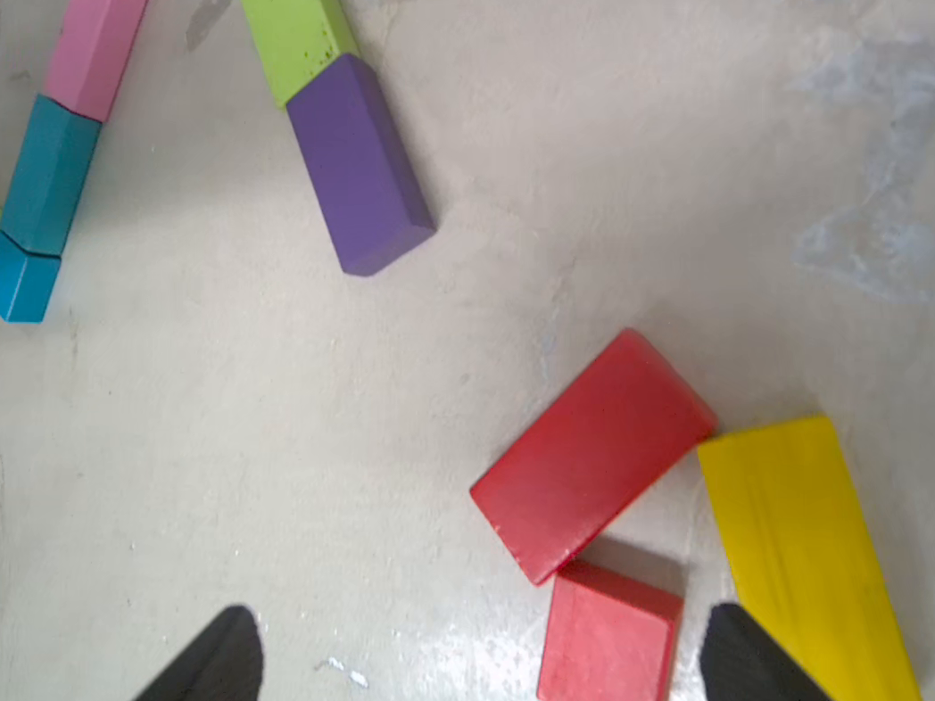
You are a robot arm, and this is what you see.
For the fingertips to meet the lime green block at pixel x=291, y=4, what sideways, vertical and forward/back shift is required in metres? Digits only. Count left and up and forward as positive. (0.067, 0.082, 0.163)
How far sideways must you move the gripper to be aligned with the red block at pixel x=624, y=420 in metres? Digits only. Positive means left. -0.035
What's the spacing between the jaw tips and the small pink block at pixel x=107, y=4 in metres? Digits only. 0.279
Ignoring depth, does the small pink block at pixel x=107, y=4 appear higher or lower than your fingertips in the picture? higher
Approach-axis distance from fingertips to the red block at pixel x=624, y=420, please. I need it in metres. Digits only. 0.059
